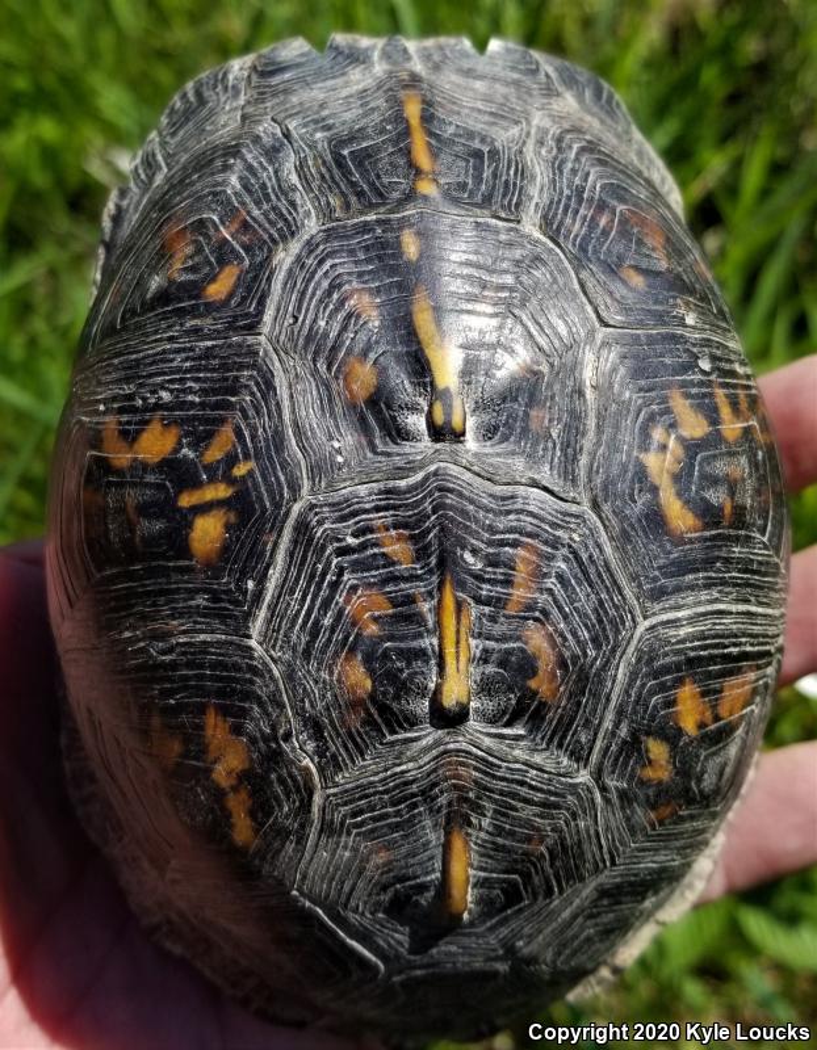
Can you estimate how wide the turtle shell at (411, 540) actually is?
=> 9.8 centimeters
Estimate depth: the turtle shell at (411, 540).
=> 19.5 centimeters
